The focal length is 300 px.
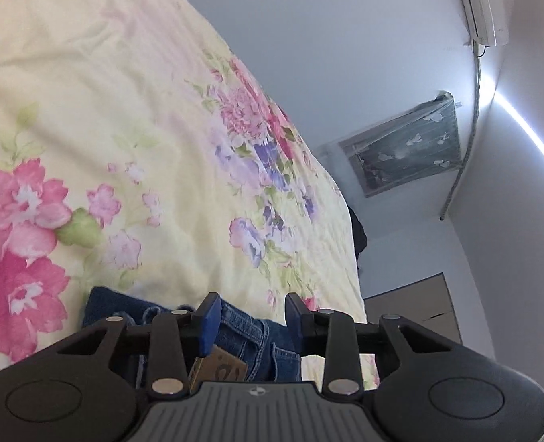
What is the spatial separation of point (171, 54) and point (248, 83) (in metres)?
0.271

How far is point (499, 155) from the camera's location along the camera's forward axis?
1.978 metres

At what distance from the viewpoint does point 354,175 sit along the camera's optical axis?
8.321ft

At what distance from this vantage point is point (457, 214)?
9.337 ft

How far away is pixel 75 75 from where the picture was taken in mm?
197

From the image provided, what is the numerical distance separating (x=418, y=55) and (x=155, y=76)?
1.941 m

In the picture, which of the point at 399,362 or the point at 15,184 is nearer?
the point at 399,362

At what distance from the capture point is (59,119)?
6.92 inches

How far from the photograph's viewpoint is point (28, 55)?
15.0 cm

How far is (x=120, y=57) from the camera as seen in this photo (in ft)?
0.859

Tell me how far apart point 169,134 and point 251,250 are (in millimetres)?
172

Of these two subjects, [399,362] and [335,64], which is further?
[335,64]

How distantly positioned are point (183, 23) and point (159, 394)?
21.94 inches

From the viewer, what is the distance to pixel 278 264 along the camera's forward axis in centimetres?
43.5

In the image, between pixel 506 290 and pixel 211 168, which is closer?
pixel 211 168

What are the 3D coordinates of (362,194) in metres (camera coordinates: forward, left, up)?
(2.726, -0.855, 0.253)

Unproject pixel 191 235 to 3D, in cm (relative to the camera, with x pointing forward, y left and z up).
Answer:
(28.3, 7.9, -1.4)

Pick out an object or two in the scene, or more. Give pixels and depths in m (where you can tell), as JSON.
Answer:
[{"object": "pale grey wall", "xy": [334, 40], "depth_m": 1.517}, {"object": "pants", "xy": [243, 333], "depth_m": 0.202}, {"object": "covered window", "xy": [403, 148]}, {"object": "air conditioner", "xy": [479, 1]}]
